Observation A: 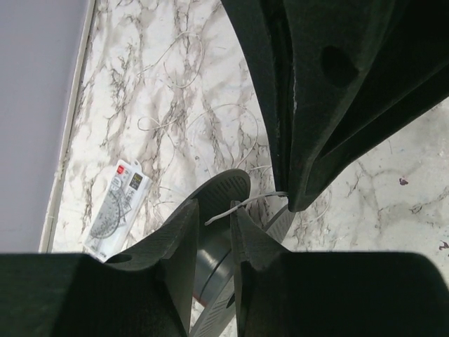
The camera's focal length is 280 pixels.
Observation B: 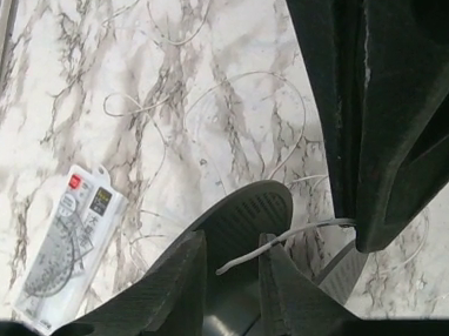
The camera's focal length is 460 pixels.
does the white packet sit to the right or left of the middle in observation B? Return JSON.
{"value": "left"}
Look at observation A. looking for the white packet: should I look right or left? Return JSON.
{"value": "left"}
